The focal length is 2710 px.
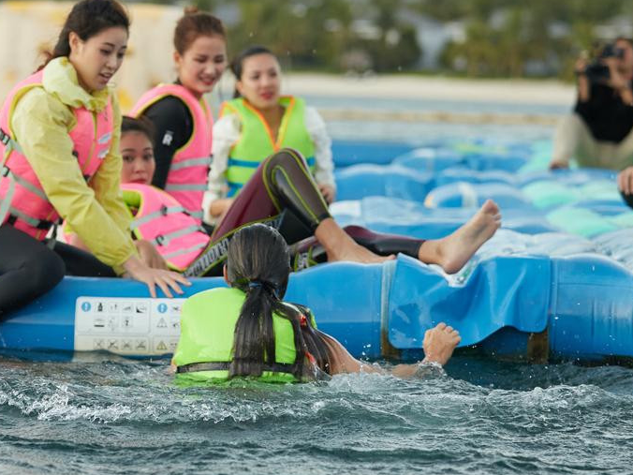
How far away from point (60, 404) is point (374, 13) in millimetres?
56574

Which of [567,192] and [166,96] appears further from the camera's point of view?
[567,192]

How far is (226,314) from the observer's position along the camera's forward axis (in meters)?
6.57

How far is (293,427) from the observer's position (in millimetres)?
6456

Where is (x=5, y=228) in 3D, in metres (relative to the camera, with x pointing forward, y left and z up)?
(8.21, 0.94, 0.03)

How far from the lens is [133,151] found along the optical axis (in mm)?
9300

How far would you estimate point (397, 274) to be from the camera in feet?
27.3

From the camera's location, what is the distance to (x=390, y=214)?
11.6 metres

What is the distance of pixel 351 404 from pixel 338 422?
141 mm

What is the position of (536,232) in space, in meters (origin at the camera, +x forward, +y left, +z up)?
(10.71, -0.87, 0.02)

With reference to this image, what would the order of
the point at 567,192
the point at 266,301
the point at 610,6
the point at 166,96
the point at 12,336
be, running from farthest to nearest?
the point at 610,6
the point at 567,192
the point at 166,96
the point at 12,336
the point at 266,301

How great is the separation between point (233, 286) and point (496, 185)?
7.26m

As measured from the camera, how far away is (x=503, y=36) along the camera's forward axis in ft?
177

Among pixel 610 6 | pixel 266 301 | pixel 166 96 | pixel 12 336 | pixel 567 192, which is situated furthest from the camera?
pixel 610 6

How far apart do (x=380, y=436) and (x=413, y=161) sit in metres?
10.2

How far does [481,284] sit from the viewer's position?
27.2 ft

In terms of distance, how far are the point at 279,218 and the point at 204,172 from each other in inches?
44.8

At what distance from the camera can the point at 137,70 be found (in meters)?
18.9

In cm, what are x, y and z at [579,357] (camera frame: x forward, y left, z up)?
(837, -81, -37)

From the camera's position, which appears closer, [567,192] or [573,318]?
[573,318]

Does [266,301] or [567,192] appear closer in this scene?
[266,301]

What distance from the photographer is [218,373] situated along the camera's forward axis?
21.7 feet

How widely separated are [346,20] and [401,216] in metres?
45.0
